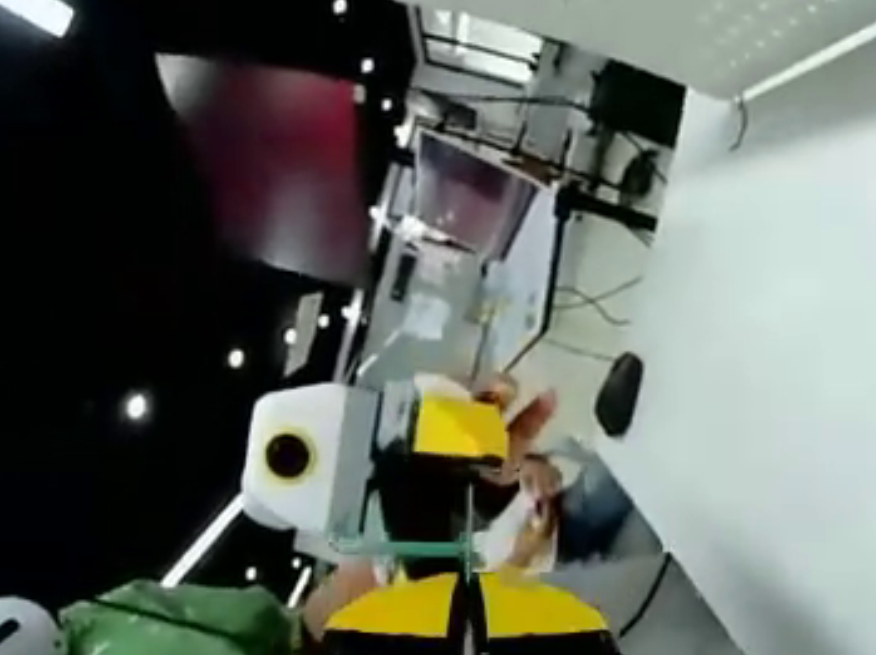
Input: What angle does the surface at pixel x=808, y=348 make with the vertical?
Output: Approximately 90°.
